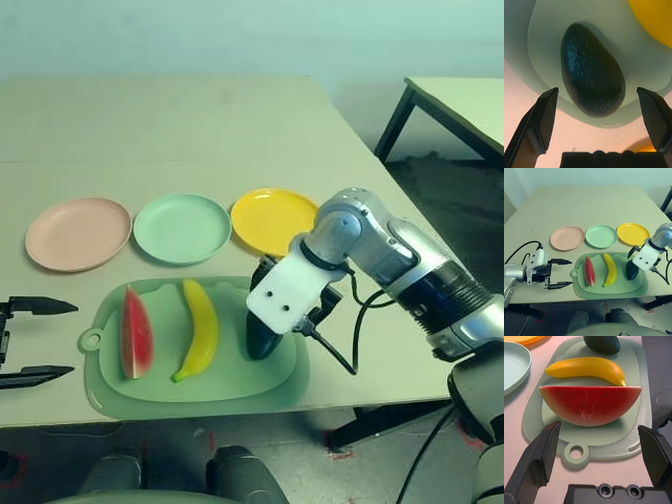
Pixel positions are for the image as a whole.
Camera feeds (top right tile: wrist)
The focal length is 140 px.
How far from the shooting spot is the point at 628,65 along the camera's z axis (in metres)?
0.167

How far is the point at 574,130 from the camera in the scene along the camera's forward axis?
20.1 cm

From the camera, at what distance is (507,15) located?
0.137m

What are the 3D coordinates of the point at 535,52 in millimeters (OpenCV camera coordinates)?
(-60, -36, 155)

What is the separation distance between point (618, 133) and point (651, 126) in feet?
0.384

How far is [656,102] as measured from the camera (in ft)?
0.317

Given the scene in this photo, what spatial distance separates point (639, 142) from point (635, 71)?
121 mm

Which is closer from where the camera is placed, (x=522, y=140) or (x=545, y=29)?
(x=522, y=140)

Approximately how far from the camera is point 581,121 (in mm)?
196

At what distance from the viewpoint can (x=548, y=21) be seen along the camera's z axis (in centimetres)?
14.3

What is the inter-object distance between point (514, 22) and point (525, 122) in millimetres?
112

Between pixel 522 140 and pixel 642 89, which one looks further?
pixel 642 89

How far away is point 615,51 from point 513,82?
0.129 meters

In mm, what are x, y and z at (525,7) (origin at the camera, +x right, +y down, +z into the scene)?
(-63, -77, 136)

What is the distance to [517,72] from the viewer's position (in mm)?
163

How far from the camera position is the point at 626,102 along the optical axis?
0.187 m

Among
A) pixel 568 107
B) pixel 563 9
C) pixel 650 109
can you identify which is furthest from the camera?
pixel 568 107
